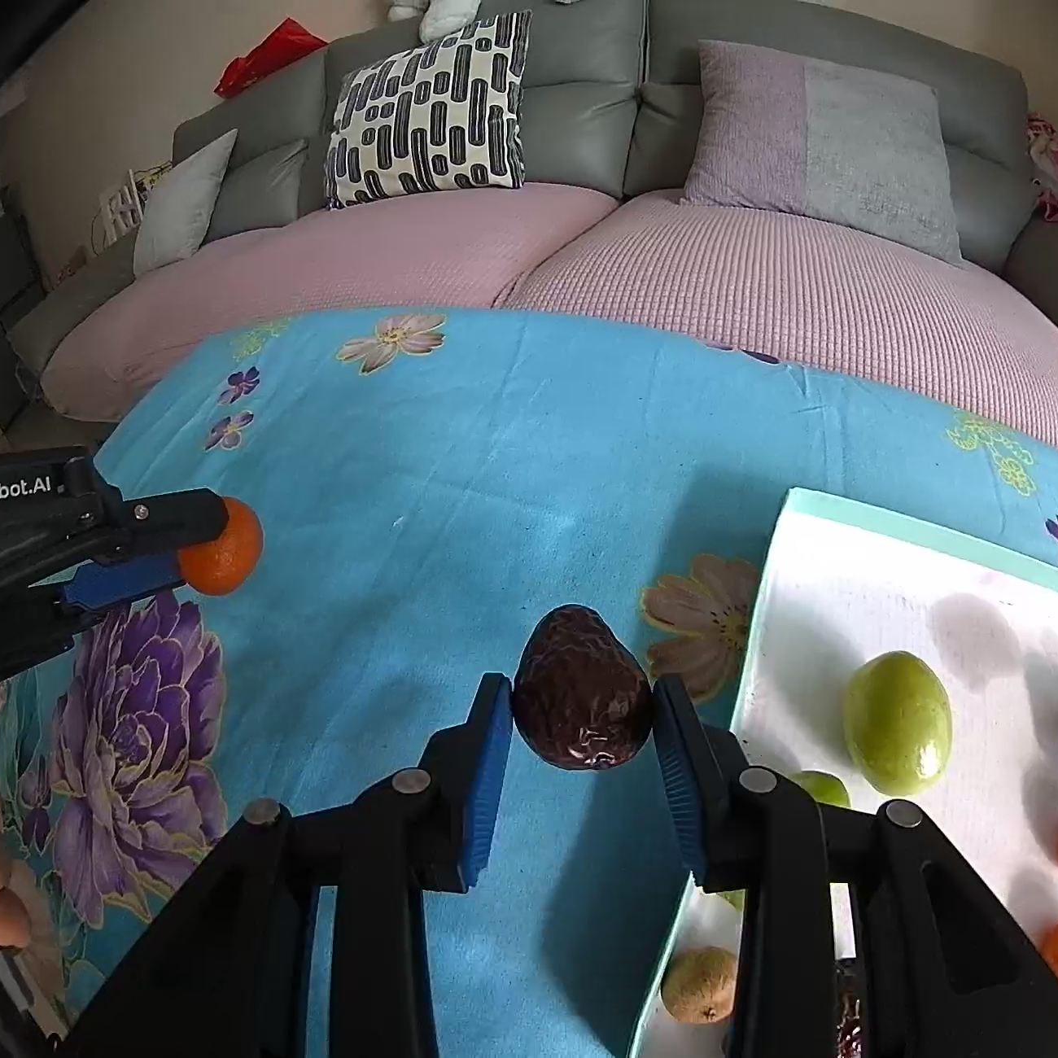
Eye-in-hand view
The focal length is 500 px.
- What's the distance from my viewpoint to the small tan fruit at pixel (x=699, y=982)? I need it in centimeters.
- 9.9 cm.
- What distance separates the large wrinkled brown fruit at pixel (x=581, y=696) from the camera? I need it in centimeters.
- 11.2 cm.
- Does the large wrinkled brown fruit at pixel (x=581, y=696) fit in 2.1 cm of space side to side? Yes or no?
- No.
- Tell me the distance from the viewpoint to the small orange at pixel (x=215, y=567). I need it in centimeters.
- 14.4 cm.
